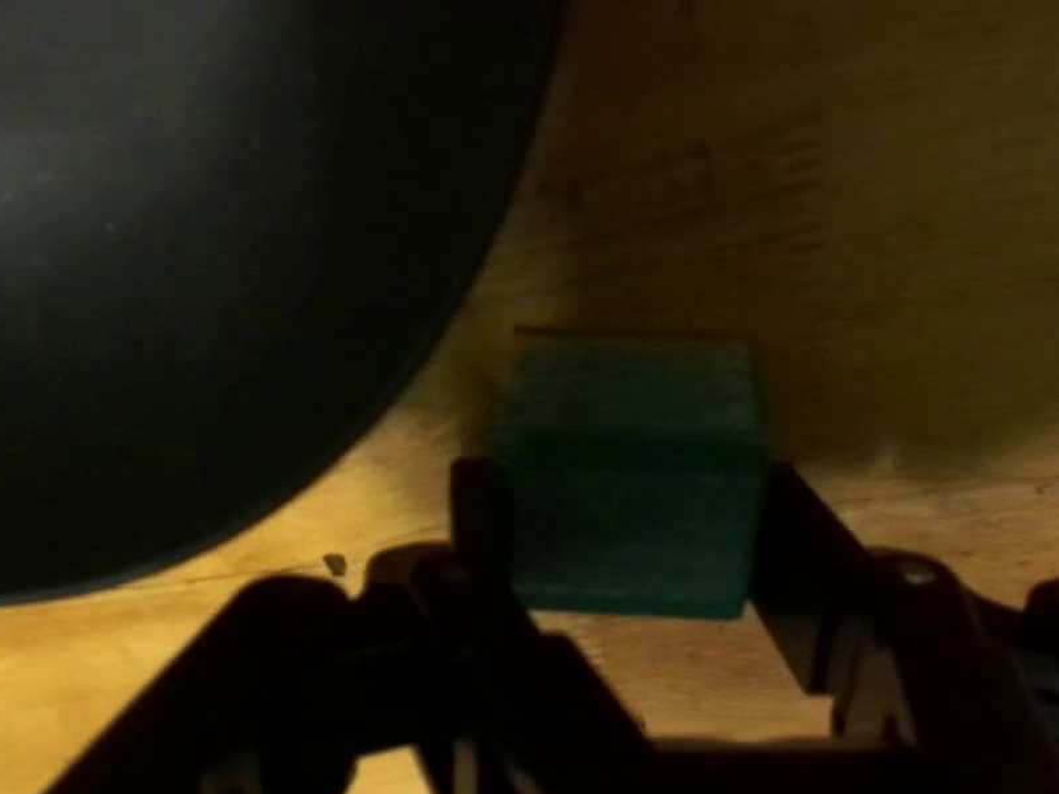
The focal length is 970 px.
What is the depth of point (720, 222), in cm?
14.7
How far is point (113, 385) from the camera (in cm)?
14.2
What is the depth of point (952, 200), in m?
0.141
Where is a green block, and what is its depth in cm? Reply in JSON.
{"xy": [630, 442], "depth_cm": 14.1}
